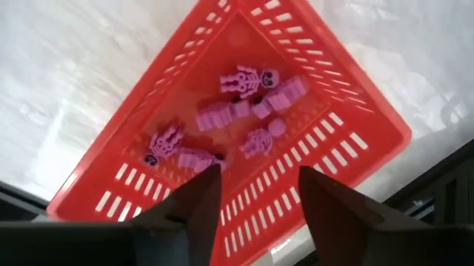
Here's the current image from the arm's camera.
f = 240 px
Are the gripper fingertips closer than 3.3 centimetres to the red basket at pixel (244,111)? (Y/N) N
